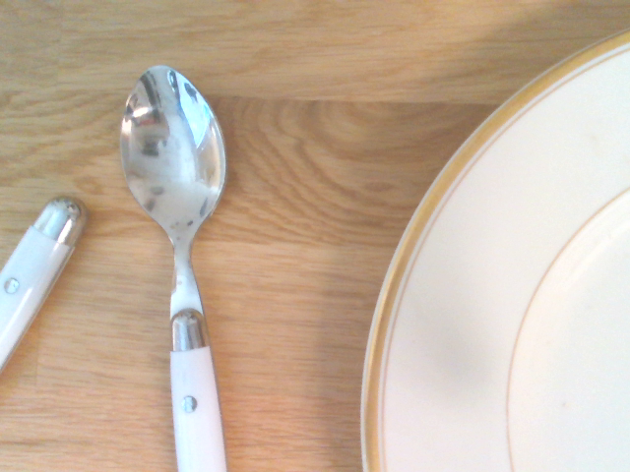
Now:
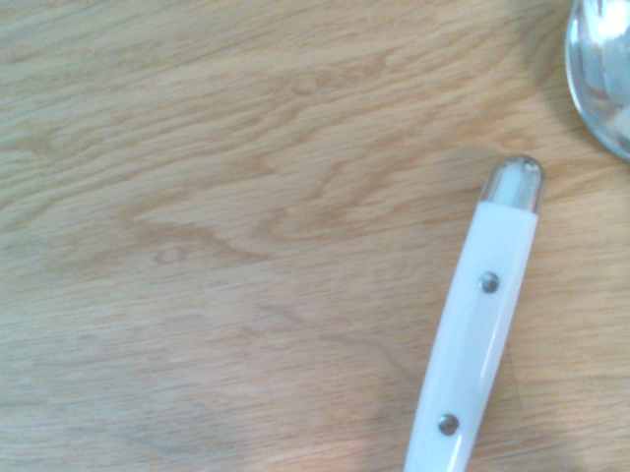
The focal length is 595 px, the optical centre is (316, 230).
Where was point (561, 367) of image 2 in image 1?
[72, 360]
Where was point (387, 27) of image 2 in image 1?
[19, 73]
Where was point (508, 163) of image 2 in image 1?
[57, 203]
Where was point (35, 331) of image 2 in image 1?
out of view
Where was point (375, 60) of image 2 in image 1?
[3, 96]
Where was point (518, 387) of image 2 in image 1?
[37, 369]
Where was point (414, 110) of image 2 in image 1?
[21, 143]
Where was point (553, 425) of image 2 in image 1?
[55, 401]
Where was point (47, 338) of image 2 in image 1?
out of view
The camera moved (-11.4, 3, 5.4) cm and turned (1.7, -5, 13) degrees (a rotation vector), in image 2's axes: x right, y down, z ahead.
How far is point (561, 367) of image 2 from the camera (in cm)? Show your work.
In image 1: (72, 360)
Lens distortion: small
With the camera's turn undone = (72, 360) rotated by (-1.7, 5, -13) degrees = (165, 419)
Disparity in x = 165 - 561 = -396 px
Pixels from centre = 165 - 316 = -151 px
Depth = (focal length · move right - pixels from centre · move ahead) / disparity = (595 · (-11.4) - (-151) · 5.4) / (-396) = (-6783 - (-815.4)) / (-396) = -5967.6 / (-396) = 15.1 cm
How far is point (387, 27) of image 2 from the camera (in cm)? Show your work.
In image 1: (19, 73)
Lens distortion: small
With the camera's turn undone = (19, 73) rotated by (-1.7, 5, -13) degrees = (58, 159)
Disparity in x = 58 - 387 = -329 px
Pixels from centre = 58 - 316 = -258 px
Depth = (focal length · move right - pixels from centre · move ahead) / disparity = (595 · (-11.4) - (-258) · 5.4) / (-329) = (-6783 - (-1393.2)) / (-329) = -5389.8 / (-329) = 16.4 cm
